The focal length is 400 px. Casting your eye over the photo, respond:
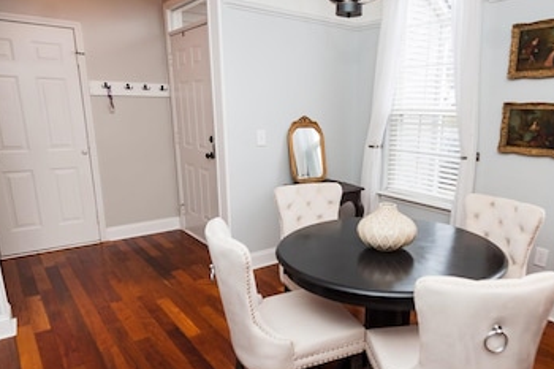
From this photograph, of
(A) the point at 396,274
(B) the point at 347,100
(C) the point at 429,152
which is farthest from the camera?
(B) the point at 347,100

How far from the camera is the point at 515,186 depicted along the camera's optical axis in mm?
2590

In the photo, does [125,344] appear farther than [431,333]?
Yes

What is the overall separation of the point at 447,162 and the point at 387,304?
6.82ft

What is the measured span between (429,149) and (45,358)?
299cm

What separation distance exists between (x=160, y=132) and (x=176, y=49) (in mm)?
886

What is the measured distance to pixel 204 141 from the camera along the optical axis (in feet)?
13.5

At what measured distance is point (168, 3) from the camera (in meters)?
4.31

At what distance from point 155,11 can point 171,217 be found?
2.21m

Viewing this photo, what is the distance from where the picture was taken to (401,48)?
3310 millimetres

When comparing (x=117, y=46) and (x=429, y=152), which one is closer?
(x=429, y=152)

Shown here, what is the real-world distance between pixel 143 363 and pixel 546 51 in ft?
9.92

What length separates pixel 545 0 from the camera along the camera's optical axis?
7.74ft

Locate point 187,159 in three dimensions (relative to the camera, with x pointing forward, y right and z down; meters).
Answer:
(4.53, -0.93, -0.26)

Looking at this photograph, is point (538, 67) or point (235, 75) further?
point (235, 75)

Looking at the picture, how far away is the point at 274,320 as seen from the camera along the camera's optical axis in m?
1.73

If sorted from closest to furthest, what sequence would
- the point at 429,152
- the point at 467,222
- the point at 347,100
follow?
the point at 467,222
the point at 429,152
the point at 347,100

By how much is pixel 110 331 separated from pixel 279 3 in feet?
9.02

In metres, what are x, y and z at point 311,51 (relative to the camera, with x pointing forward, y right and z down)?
(3.60, 0.33, -1.17)

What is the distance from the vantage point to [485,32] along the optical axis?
8.85ft

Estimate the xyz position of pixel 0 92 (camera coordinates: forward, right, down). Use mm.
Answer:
(3882, -2375, -784)

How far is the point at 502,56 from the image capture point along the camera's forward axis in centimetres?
260

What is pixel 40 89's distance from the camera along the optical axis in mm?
4018
